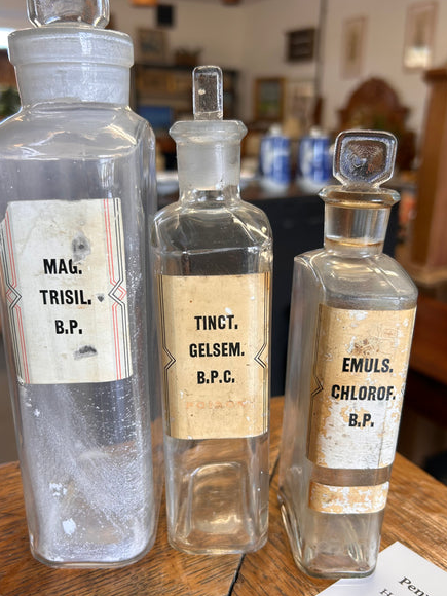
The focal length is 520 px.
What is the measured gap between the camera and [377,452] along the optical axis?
331 mm

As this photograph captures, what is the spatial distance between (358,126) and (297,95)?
5.06 feet

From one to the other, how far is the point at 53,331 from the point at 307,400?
0.17 metres

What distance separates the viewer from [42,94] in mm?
309

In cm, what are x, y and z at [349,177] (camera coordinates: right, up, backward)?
(8, 8, -33)

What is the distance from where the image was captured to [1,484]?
0.45 m

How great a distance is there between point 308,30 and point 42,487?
16.2ft

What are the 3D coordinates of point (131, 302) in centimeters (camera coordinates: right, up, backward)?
(-6, 0, -33)

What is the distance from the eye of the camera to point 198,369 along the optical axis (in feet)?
1.11

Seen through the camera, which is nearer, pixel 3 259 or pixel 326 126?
pixel 3 259

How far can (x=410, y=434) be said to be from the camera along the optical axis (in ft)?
4.09

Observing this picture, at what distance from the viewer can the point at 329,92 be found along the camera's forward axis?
4.48 metres

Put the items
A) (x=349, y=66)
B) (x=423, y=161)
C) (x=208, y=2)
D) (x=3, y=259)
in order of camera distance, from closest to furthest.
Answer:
(x=3, y=259), (x=423, y=161), (x=349, y=66), (x=208, y=2)

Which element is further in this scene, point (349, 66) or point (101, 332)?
point (349, 66)

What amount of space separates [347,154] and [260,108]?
17.6 ft

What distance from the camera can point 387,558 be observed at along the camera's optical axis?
37 centimetres

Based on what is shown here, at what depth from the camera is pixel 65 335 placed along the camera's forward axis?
32 centimetres

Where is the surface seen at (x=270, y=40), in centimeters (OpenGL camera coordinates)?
(46, 253, -522)

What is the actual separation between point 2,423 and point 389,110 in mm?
3366

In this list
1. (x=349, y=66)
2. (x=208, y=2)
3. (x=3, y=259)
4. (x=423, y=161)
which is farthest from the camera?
(x=208, y=2)

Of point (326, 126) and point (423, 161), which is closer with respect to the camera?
point (423, 161)

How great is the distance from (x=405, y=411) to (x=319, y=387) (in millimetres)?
905

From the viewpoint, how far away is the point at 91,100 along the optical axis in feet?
1.03
